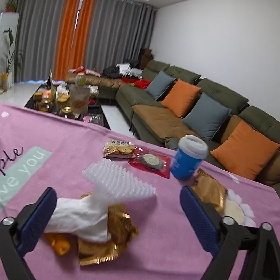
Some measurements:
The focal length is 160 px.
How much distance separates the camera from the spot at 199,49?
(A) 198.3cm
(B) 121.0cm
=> A
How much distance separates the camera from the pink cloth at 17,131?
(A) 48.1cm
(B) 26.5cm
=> B
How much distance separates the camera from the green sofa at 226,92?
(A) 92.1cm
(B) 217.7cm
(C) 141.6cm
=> C
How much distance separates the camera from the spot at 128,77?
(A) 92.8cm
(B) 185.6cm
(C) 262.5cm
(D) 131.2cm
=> C
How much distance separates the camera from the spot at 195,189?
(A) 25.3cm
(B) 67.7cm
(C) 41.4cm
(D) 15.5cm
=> A
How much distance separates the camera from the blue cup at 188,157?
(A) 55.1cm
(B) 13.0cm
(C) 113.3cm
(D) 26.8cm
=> D
